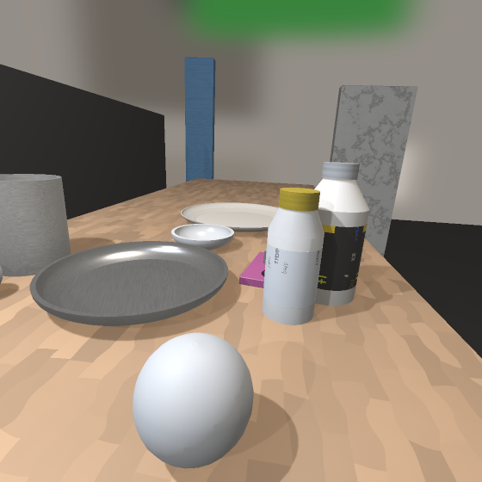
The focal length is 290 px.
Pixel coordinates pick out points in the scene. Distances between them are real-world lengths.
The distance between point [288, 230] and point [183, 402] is 13.6 centimetres.
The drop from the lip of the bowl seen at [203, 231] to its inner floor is 1.8 centimetres.
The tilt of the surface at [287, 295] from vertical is 0 degrees.
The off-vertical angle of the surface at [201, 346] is 82 degrees.
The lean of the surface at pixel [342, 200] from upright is 33 degrees.
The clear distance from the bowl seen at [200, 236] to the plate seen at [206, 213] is 0.5 centimetres.
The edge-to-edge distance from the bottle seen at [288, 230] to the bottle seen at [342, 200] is 0.7 centimetres.
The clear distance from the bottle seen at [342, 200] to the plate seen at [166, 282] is 6.6 centimetres.
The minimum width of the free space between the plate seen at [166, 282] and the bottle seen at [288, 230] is 3.4 centimetres.
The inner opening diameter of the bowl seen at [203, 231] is 7.6 centimetres.
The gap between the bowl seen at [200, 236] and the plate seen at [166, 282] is 1.6 centimetres.
